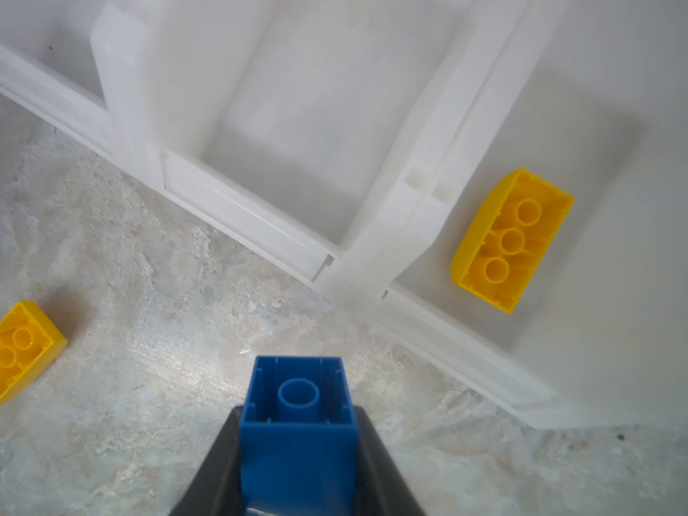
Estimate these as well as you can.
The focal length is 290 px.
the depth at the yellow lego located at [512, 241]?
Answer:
17.1 cm
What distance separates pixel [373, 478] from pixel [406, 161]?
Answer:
8.8 cm
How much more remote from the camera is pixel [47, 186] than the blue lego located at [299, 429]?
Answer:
8.5 cm
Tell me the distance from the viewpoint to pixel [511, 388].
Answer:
15.5 cm
